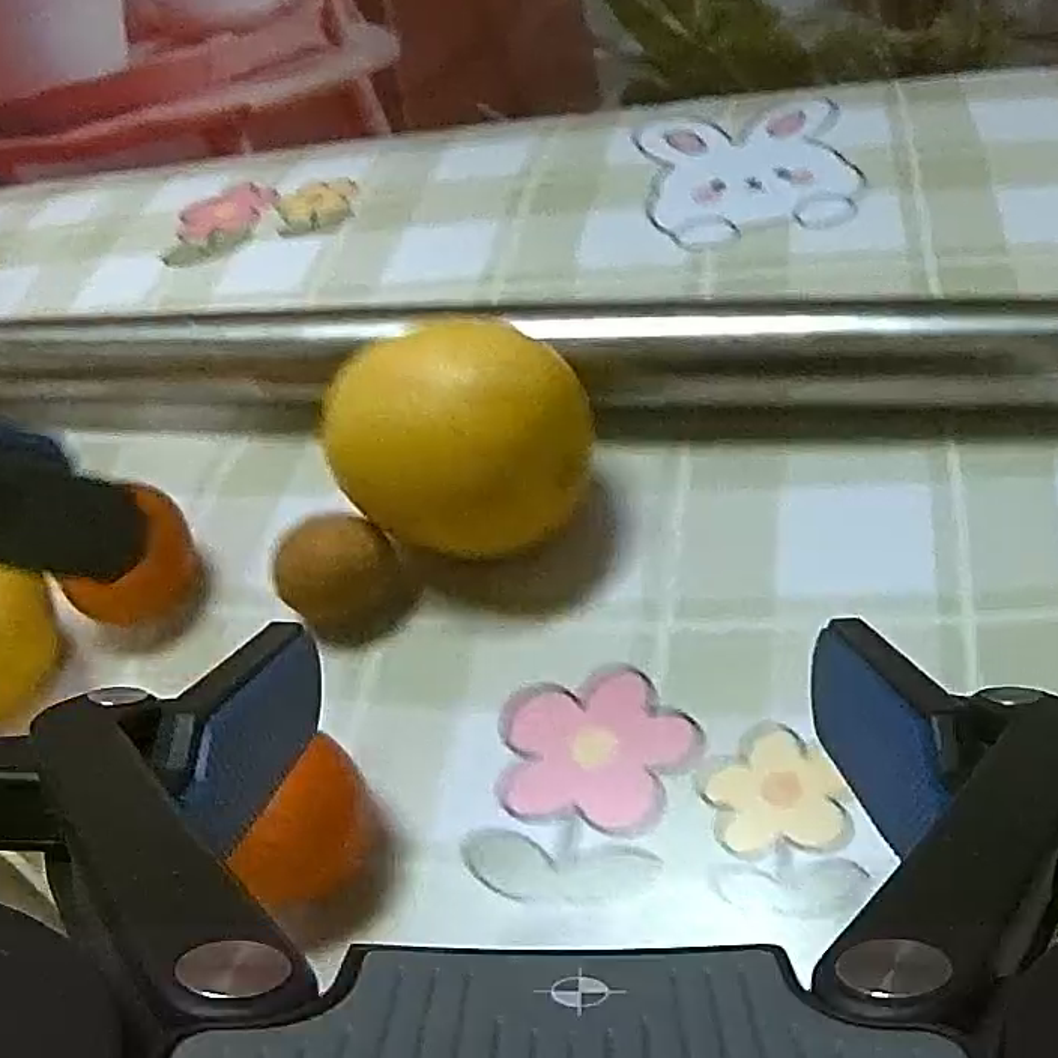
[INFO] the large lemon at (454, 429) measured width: 6.1 centimeters.
